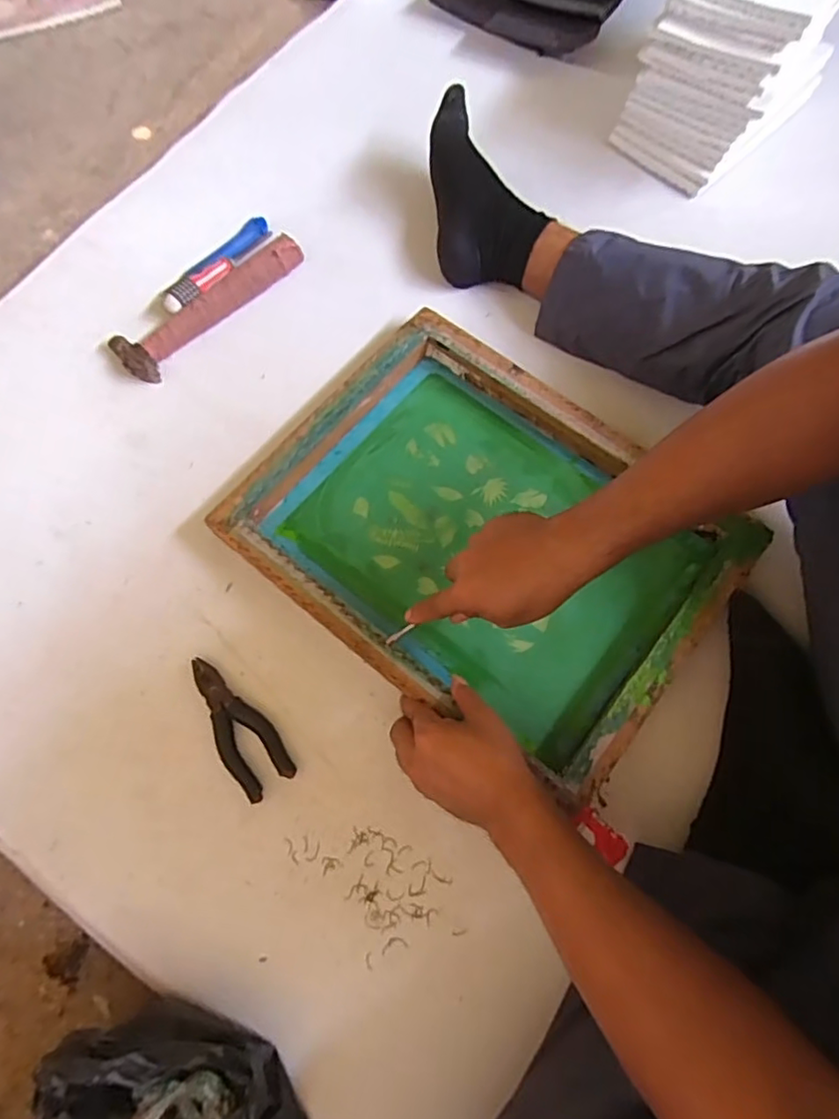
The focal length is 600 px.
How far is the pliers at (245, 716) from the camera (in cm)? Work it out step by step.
Edge pixels: (198, 657), (285, 778)
Actual size across the line of sight: about 14.2 cm
Size in pixels = sqrt((285 - 198)^2 + (778 - 657)^2) = 149 px
Distance = focal length * actual size / size in pixels = 600 * 14.2 / 149 = 57.2 cm
